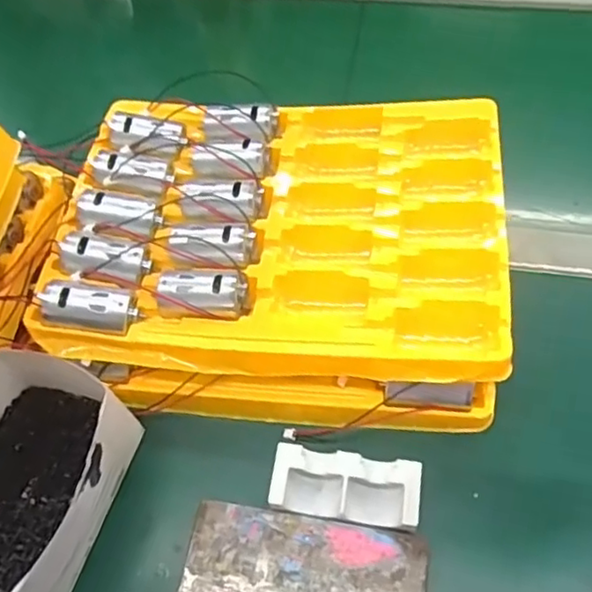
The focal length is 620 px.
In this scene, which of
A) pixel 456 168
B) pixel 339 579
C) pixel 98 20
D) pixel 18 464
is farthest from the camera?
pixel 98 20

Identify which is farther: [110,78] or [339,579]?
[110,78]

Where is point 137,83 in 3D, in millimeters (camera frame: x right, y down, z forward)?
(-216, -291, 852)

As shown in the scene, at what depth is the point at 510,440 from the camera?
49.7 cm

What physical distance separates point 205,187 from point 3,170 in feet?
0.460

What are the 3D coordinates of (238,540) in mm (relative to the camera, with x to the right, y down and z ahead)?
(-37, 155, 396)

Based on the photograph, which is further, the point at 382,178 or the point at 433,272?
the point at 382,178

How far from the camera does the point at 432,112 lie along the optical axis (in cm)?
50.1

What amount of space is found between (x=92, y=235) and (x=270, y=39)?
1.405 feet

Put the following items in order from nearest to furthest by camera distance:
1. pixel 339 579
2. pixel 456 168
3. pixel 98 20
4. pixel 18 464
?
1. pixel 339 579
2. pixel 18 464
3. pixel 456 168
4. pixel 98 20

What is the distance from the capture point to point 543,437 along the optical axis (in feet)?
1.618

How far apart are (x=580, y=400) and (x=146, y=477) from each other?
1.102 feet

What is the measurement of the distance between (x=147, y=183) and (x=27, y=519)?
25.6 centimetres

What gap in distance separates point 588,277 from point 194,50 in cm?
59.7

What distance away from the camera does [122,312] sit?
42.6 centimetres

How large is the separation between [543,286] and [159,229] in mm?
308

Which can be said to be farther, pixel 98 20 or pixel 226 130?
pixel 98 20

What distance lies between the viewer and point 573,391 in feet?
1.612

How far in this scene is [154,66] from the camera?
2.777 ft

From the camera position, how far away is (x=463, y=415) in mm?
424

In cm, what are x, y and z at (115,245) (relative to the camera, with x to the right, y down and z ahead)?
(-13.2, -3.7, 45.8)

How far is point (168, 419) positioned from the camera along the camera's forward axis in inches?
17.76

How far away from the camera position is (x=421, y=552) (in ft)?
1.264
